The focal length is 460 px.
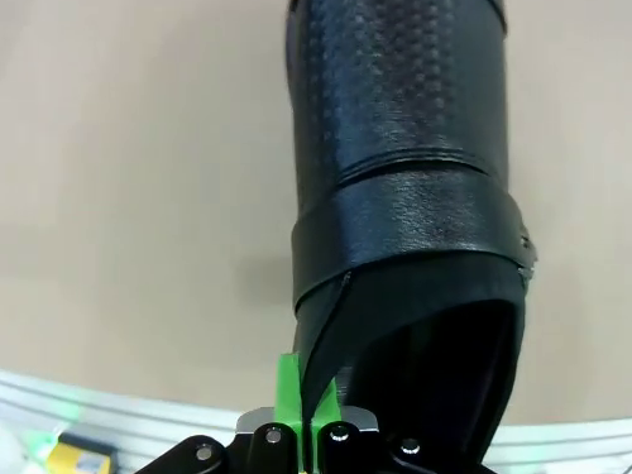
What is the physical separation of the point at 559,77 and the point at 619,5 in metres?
0.069

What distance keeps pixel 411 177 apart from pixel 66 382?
0.954 ft

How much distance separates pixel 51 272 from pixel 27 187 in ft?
0.186

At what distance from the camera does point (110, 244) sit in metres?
0.255

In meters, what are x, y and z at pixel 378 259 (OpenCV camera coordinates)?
(0.015, 0.005, 0.107)

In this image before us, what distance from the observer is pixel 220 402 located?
11.08 inches

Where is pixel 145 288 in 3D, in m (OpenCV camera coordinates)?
(-0.102, 0.031, 0.261)

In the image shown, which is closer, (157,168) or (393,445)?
(393,445)

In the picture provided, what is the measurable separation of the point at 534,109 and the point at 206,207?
0.619ft

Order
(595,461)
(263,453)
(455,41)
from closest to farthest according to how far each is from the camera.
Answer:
(263,453), (455,41), (595,461)

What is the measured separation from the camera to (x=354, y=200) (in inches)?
4.49

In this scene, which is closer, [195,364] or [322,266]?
[322,266]

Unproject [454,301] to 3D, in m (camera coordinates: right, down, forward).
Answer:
(0.032, 0.015, 0.104)

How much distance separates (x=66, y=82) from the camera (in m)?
0.229

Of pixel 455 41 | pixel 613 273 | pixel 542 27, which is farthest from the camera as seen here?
pixel 613 273

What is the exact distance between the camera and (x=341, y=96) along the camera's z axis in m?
0.119

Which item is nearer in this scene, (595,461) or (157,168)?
(157,168)

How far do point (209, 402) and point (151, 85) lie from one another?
19.9 cm

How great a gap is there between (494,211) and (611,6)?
206 mm

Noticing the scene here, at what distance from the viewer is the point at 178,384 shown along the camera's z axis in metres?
0.279

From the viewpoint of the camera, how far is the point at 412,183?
110 millimetres

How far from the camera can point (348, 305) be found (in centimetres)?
11.0

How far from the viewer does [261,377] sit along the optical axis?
10.83 inches
